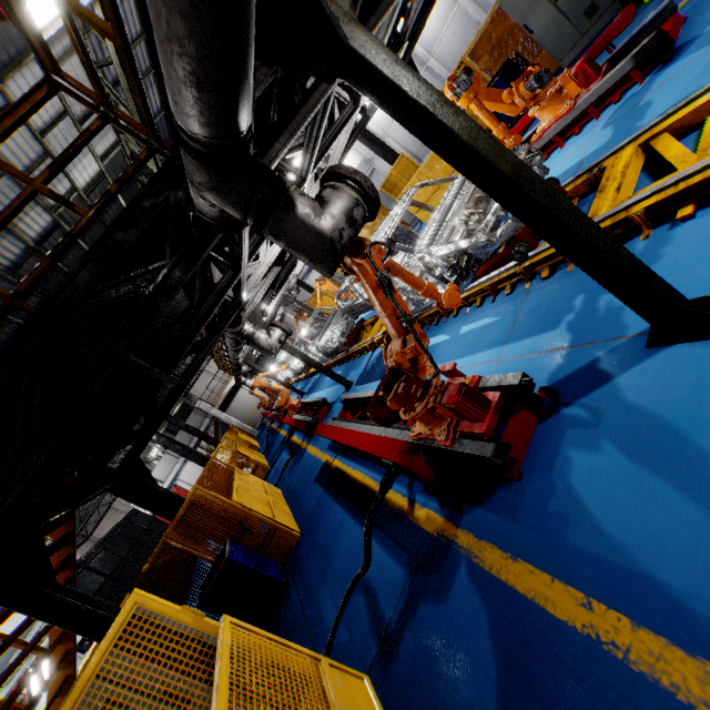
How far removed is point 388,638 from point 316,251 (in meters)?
3.61

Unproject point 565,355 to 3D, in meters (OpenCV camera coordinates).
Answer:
(1.99, 0.01, 3.36)

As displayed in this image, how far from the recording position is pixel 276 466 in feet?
44.1

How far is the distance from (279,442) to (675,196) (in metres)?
15.6

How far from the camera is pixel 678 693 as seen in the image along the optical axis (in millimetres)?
1590

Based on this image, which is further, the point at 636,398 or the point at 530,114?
the point at 530,114

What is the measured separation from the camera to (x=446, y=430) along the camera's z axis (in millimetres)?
3510

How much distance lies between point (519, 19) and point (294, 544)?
12678mm

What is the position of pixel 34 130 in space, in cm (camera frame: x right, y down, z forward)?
(-691, -485, 767)

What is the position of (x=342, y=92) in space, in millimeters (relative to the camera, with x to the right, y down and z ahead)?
(-242, -4968, 6723)

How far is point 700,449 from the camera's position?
6.61 feet

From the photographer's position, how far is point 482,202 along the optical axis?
5.37 meters

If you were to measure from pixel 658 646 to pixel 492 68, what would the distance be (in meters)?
12.9

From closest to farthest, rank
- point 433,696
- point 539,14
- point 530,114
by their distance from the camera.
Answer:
point 433,696
point 530,114
point 539,14

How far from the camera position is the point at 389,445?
416 centimetres

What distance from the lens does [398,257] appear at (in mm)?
8141

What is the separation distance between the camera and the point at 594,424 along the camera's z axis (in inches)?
106

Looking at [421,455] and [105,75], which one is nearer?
[421,455]

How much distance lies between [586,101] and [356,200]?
5003 millimetres

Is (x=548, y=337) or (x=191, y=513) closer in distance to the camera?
(x=548, y=337)

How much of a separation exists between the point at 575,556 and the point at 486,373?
2.34 meters

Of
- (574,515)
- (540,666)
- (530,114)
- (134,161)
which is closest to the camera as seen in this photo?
(540,666)

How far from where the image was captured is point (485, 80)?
34.0ft
